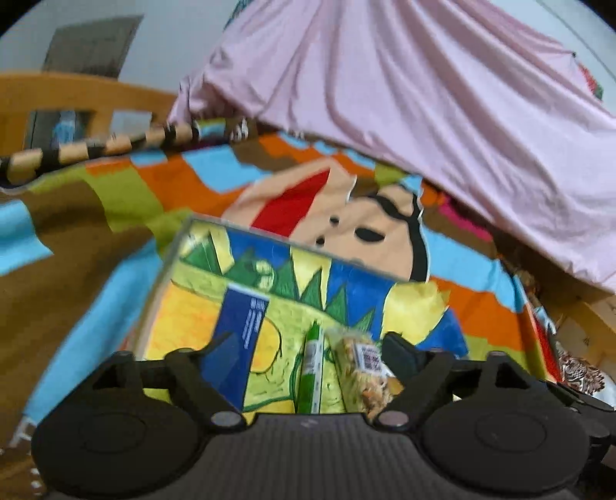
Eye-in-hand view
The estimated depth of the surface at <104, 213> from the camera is 20 cm.
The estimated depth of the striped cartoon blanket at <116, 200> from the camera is 22 cm.
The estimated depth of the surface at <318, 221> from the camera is 37 cm.
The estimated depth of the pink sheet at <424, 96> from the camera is 54 cm.
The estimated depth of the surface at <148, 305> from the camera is 19 cm.
